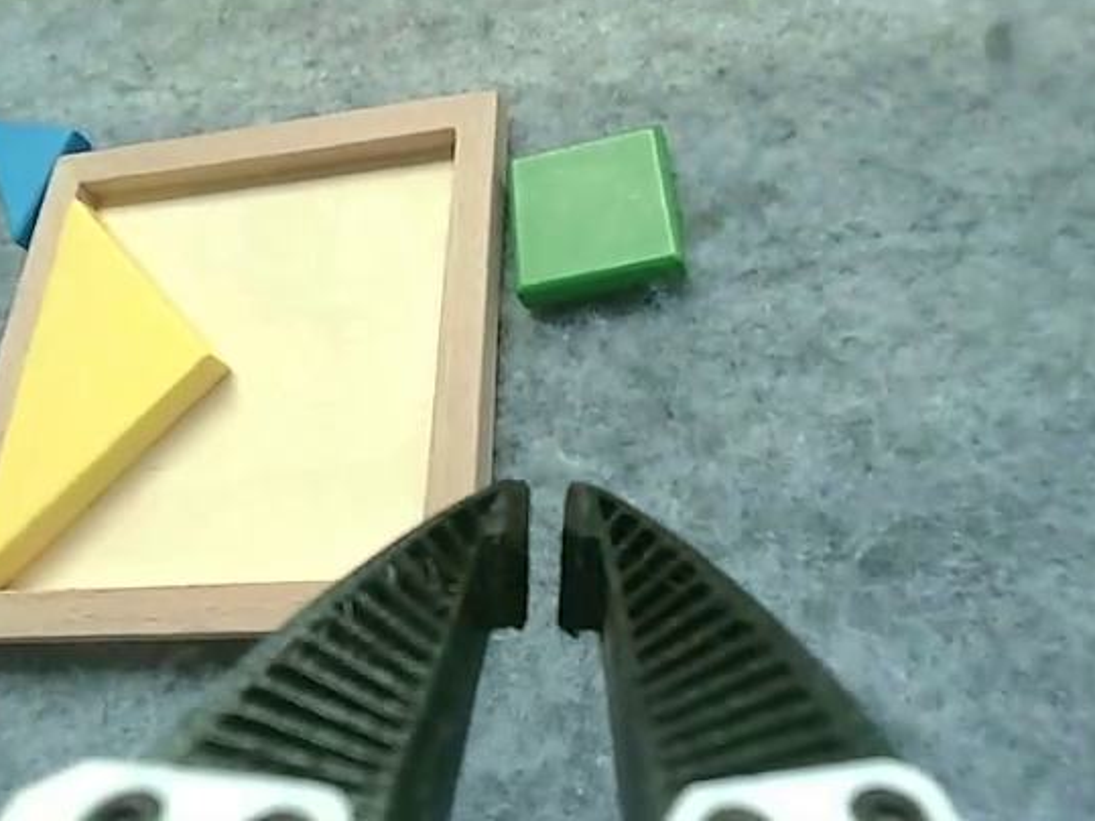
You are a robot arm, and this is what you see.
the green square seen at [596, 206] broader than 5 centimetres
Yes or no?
no
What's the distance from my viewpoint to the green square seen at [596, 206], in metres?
In camera coordinates, the green square seen at [596, 206] has a depth of 0.191 metres.
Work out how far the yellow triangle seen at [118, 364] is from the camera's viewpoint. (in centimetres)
In this image, the depth of the yellow triangle seen at [118, 364] is roughly 20.2 centimetres.
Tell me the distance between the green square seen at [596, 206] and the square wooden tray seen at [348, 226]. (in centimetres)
In the real scene, the green square seen at [596, 206] and the square wooden tray seen at [348, 226] are separated by 6.2 centimetres, point to point.
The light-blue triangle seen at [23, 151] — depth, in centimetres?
The estimated depth of the light-blue triangle seen at [23, 151] from the camera is 24.1 centimetres.
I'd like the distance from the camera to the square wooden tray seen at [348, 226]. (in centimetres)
Along the camera's viewing axis, the square wooden tray seen at [348, 226] is 21.5 centimetres out.
